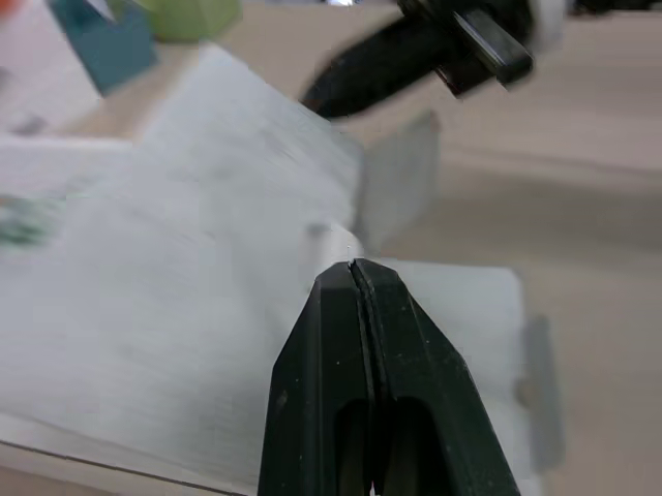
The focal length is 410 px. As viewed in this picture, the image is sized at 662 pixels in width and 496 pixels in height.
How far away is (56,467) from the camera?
0.596 feet

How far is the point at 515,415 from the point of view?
18.2cm

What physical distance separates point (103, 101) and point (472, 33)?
42.0cm

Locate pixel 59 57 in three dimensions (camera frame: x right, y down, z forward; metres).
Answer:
(-0.265, -0.183, 0.390)

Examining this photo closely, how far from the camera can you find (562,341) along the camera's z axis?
0.667 feet

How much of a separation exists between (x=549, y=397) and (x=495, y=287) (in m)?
0.063

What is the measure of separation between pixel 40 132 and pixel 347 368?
0.456m

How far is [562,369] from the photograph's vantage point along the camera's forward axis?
194mm

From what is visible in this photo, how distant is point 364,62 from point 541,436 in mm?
182

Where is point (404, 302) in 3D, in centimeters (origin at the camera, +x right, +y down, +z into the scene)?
(1.3, 1.0, 7.2)

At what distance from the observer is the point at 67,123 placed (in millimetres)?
412

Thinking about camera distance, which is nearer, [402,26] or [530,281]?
[402,26]

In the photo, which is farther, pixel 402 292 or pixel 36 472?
pixel 36 472

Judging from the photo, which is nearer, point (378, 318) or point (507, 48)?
point (378, 318)

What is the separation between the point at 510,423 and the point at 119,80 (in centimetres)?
50.2

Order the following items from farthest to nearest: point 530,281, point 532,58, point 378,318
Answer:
point 530,281, point 532,58, point 378,318

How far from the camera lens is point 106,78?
1.458 feet

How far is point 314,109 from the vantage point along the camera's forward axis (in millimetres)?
184

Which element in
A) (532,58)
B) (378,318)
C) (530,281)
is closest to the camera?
(378,318)

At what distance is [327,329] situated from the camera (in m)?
0.067

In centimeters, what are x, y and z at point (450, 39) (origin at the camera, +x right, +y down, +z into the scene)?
(5.0, -8.8, 17.3)

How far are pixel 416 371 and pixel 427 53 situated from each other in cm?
15.7

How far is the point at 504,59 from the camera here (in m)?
0.147
